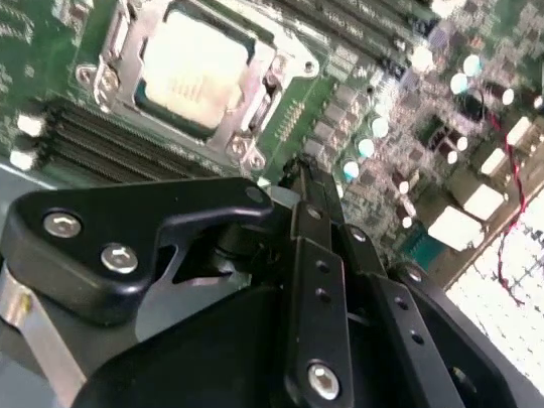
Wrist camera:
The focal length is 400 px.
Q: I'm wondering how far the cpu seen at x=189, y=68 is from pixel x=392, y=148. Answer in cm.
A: Around 11.1 cm
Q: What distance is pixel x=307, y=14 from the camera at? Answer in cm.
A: Around 18.2 cm
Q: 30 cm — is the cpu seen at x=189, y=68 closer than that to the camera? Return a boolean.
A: True
